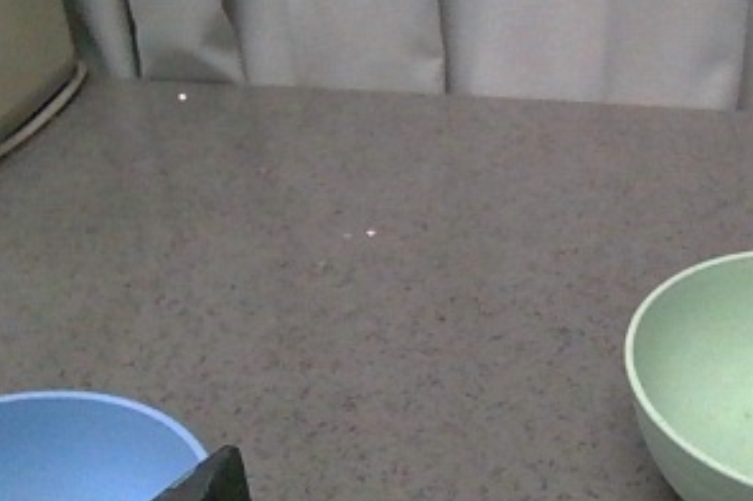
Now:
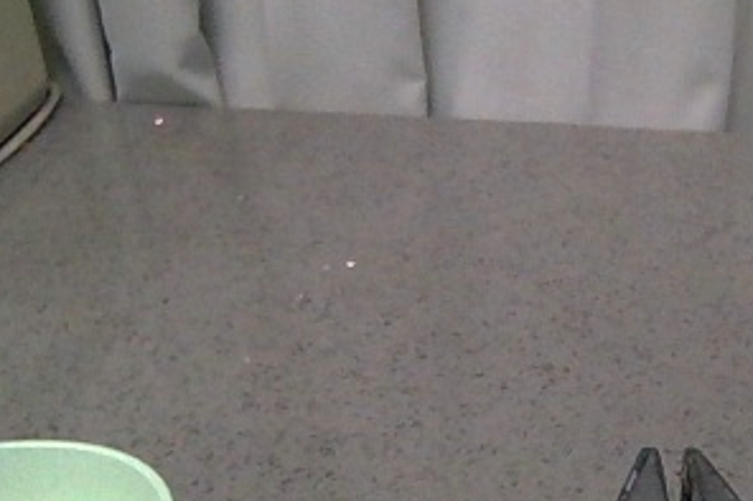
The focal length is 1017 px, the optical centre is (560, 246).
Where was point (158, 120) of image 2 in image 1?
[182, 96]
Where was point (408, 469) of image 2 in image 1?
[428, 424]
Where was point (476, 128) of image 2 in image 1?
[493, 105]
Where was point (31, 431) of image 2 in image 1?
[65, 386]
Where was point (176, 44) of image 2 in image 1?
[200, 22]
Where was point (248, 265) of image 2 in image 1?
[271, 234]
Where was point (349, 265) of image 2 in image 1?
[370, 234]
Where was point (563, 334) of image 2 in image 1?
[578, 300]
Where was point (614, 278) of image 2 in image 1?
[628, 248]
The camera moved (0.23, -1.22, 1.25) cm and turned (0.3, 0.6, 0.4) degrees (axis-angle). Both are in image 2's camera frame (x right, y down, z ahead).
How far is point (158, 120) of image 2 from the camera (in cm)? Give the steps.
In image 1: (182, 96)
Lens distortion: small
Corrected for the turn = (182, 96) rotated by (-0.3, -0.6, -0.4) degrees = (169, 104)
Parallax in y = 104 - 120 = -16 px
Pixels from centre = 104 - 246 = -142 px
Depth = (focal length * move down - pixels from centre * move ahead) / parallax = (1017 * (-1.22) - (-142) * 1.25) / (-16) = (-1240.74 - (-177.5)) / (-16) = -1063.24 / (-16) = 66.5 cm
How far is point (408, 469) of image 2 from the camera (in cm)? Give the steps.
In image 1: (428, 424)
Lens distortion: small
Corrected for the turn = (428, 424) rotated by (-0.3, -0.6, -0.4) degrees = (418, 431)
Parallax in y = 431 - 469 = -38 px
Pixels from centre = 431 - 246 = 185 px
Depth = (focal length * move down - pixels from centre * move ahead) / parallax = (1017 * (-1.22) - 185 * 1.25) / (-38) = (-1240.74 - 231.25) / (-38) = -1471.99 / (-38) = 38.7 cm
